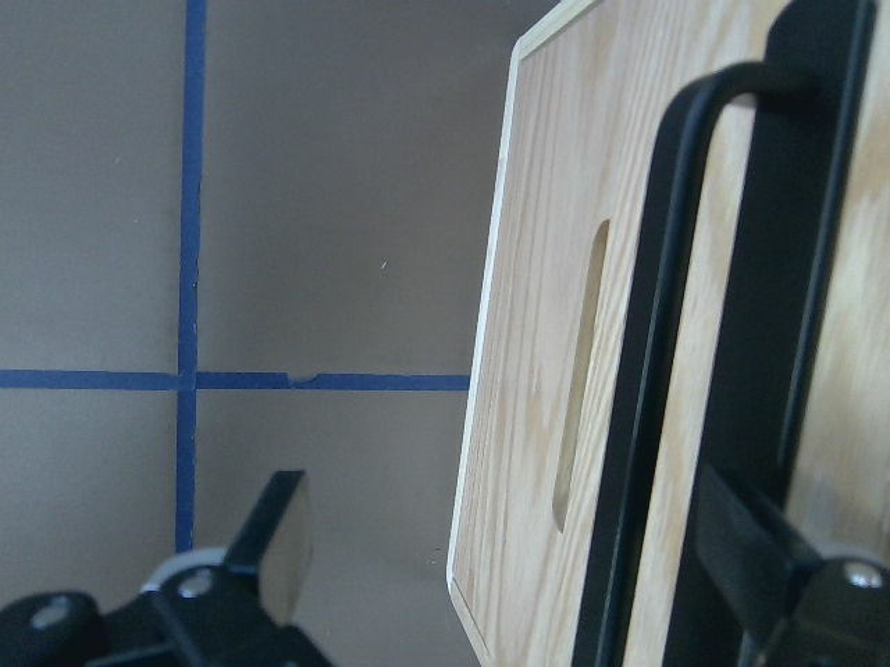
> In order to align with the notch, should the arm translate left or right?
Right.
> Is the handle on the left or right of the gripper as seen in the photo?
Right.
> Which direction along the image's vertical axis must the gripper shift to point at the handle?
Up.
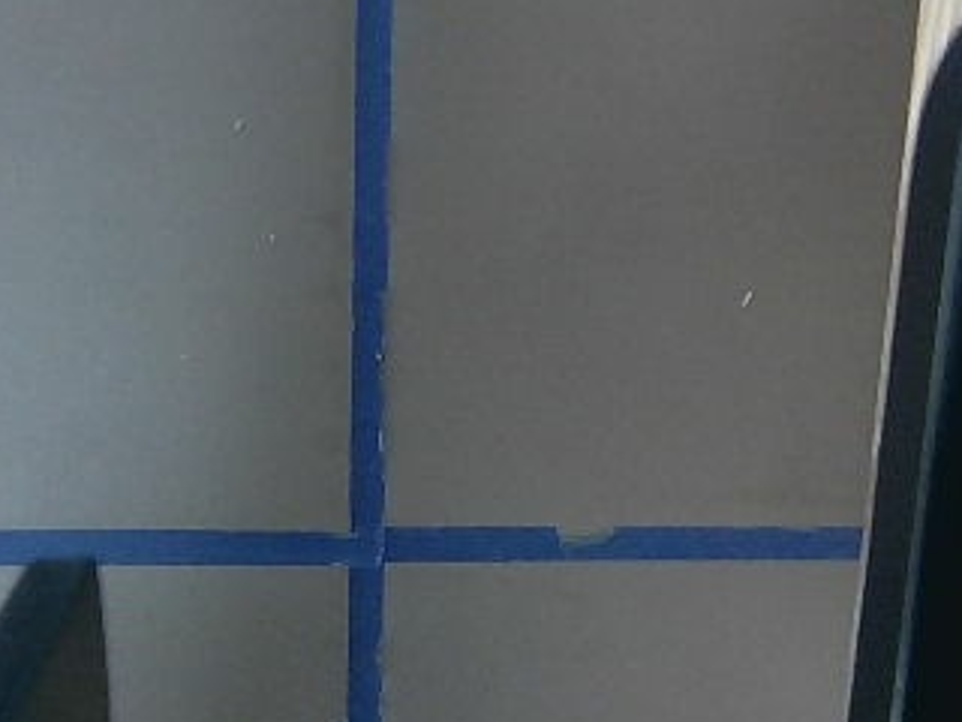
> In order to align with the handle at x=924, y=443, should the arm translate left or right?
Right.
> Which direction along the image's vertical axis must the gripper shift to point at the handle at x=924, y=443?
Up.
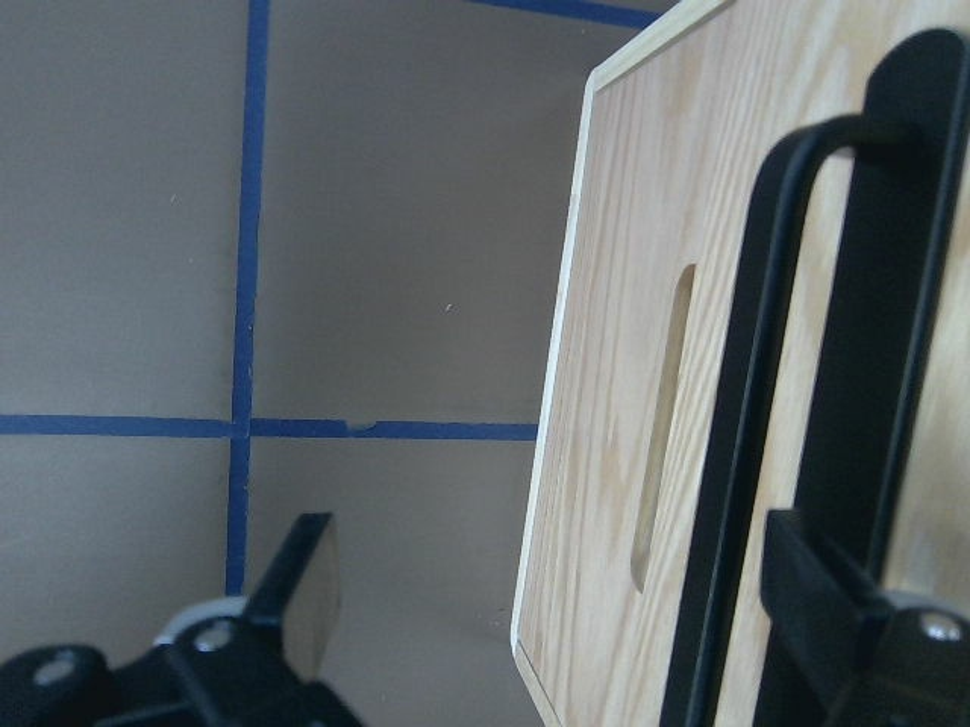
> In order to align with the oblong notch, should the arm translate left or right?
Right.
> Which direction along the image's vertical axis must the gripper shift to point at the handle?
Up.
